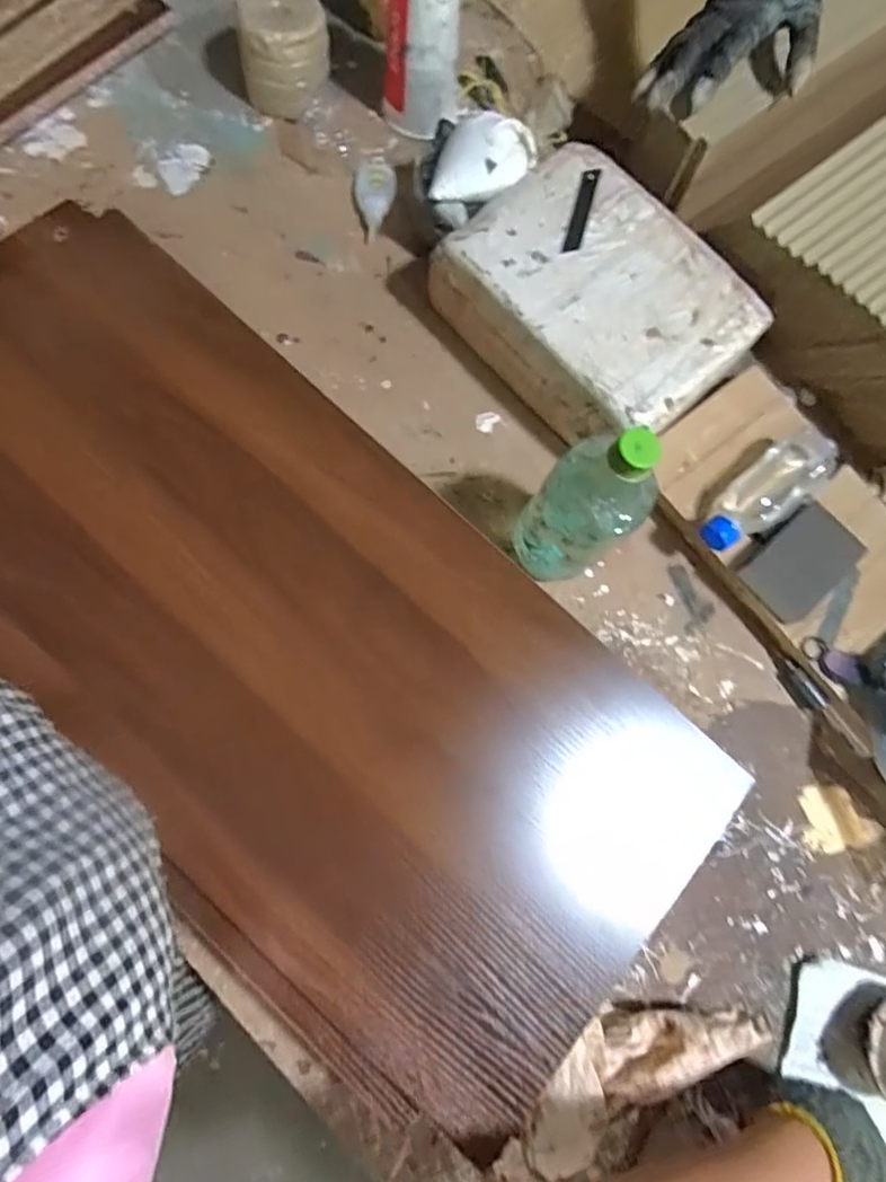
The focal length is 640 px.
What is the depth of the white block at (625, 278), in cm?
61.3
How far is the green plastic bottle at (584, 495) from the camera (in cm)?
50.9
